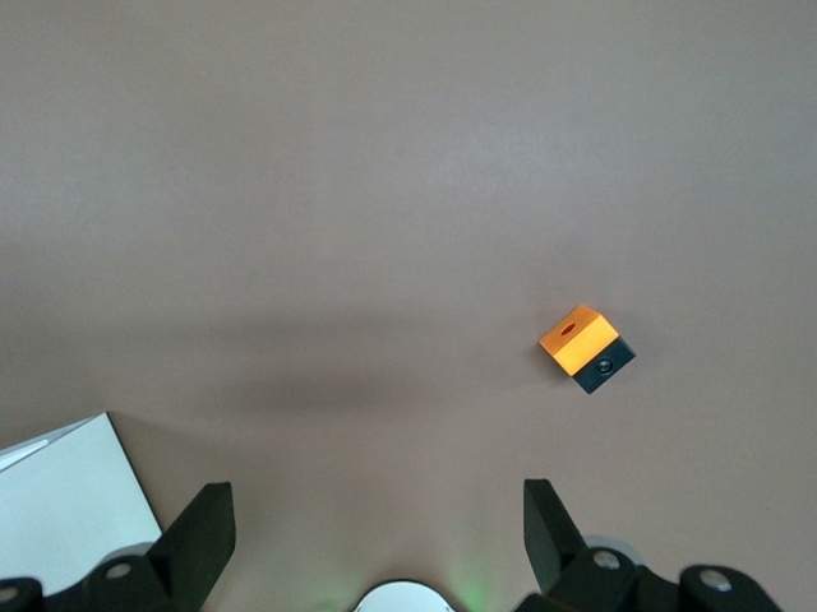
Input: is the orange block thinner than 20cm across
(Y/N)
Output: Y
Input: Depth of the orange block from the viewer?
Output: 56.0cm
